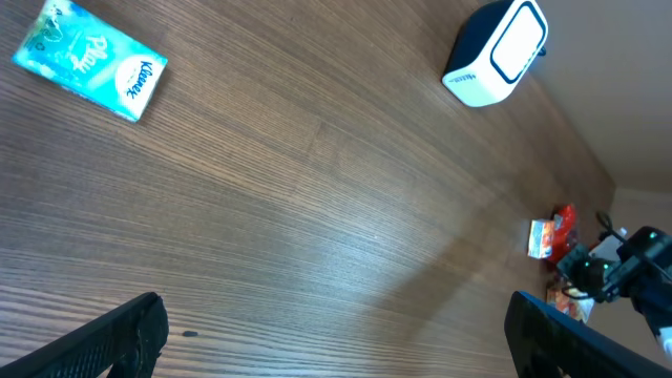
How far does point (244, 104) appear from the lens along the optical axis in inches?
12.39

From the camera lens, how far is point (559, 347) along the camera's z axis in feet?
0.238

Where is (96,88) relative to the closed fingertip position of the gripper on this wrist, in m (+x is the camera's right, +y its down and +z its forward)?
(-0.163, -0.103, 0.134)

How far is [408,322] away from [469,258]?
0.510ft

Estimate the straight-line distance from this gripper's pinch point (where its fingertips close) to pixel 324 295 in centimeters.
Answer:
31.4

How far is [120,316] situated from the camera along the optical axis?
0.077 metres

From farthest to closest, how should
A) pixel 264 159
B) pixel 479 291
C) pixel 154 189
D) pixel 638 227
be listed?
pixel 638 227, pixel 479 291, pixel 264 159, pixel 154 189

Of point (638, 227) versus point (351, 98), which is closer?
point (351, 98)

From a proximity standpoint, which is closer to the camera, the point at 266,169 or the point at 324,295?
the point at 266,169

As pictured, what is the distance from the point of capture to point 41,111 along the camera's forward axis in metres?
0.234

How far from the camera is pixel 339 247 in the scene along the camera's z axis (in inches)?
15.74

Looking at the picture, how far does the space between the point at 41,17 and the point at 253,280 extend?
10.17 inches

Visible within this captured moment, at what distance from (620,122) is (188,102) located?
2.573ft

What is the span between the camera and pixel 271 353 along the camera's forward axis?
36.4 centimetres

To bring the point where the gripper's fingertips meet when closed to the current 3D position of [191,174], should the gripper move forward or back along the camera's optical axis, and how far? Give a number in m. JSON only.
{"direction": "forward", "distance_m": 0.201}

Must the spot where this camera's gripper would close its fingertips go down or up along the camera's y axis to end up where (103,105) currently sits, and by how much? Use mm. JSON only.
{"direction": "up", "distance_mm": 93}

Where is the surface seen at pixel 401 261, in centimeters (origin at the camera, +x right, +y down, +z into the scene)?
(8.9, 9.8, 46.5)

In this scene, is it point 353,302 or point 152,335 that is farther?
point 353,302

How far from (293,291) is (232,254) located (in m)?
0.084

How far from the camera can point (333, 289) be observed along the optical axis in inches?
15.84

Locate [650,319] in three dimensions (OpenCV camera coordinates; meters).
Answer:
(0.451, 0.186, 0.485)

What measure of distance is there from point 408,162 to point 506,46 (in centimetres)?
18.7

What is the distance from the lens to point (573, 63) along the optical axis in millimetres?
557

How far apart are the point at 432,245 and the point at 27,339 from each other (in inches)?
17.48

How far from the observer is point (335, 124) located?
1.234 feet

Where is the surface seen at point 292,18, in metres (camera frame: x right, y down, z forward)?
(-0.043, -0.168, 0.332)

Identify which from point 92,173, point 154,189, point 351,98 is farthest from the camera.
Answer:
point 351,98
